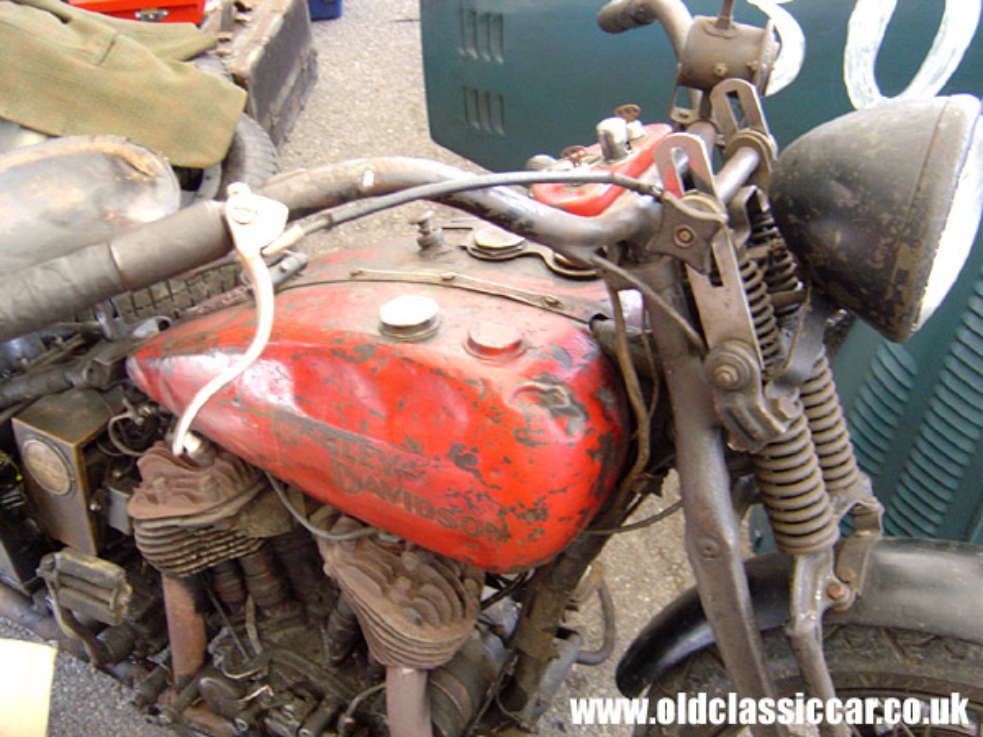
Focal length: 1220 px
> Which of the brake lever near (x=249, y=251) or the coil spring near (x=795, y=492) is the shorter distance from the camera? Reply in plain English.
The nearer one is the brake lever.
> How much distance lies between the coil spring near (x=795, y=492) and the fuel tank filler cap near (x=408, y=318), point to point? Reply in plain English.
It comes to 15.6 inches.
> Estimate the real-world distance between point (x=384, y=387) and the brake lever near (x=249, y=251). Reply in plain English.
Straight line: 10.0 inches.
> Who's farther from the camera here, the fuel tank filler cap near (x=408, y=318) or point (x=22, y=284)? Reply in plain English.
Farther: the fuel tank filler cap near (x=408, y=318)
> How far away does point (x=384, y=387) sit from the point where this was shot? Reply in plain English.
The depth is 45.8 inches.
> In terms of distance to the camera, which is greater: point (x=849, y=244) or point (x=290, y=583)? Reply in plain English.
Point (x=290, y=583).
